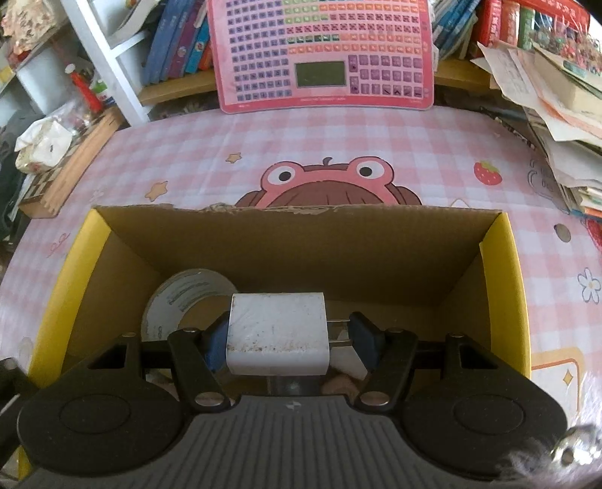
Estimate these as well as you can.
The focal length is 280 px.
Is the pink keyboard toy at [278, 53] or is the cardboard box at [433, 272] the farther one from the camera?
The pink keyboard toy.
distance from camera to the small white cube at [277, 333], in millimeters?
118 mm.
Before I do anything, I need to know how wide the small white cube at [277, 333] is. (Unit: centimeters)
4 cm.
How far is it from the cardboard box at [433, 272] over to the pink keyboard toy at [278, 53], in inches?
14 in.
